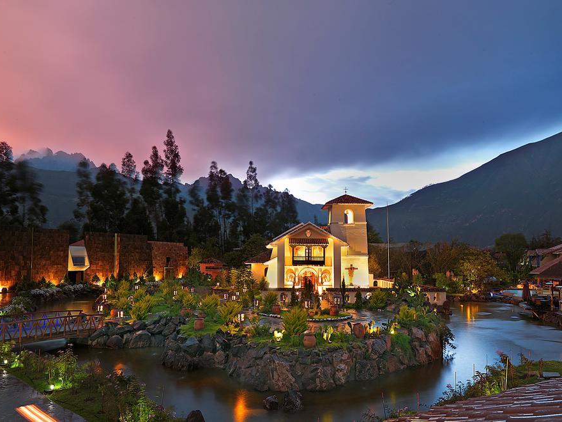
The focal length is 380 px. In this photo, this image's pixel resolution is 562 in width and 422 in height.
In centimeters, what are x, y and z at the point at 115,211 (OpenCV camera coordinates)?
(-2558, 7, 5901)

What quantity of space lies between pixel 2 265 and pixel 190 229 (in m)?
33.0

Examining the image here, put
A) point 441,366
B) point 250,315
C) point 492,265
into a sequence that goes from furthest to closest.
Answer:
point 492,265 > point 250,315 > point 441,366

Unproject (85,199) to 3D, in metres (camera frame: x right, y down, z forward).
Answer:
(-29.85, -1.68, 58.16)

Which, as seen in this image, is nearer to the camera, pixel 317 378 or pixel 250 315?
pixel 317 378

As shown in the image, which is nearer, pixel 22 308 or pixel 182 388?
pixel 182 388

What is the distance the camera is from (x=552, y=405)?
12.6 ft

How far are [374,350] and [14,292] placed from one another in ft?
116

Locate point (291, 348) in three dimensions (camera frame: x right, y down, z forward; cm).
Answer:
(47, 610, 1668)

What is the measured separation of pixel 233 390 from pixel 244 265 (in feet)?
101

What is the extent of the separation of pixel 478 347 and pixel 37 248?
41.2m

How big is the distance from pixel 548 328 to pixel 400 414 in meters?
23.7

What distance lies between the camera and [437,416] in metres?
5.23

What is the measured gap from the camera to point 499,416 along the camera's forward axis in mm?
3952

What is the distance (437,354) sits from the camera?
2016 centimetres

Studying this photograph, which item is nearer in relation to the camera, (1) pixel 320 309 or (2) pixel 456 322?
(1) pixel 320 309

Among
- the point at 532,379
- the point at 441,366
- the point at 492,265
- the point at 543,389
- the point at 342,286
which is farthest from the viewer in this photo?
the point at 492,265

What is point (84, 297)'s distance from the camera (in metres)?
40.9

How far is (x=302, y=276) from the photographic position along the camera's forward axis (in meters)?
34.0

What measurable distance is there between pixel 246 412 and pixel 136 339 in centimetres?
1166

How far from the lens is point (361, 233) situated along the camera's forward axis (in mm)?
36750

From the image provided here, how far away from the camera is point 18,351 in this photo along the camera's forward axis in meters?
18.0

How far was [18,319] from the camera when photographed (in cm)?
2203
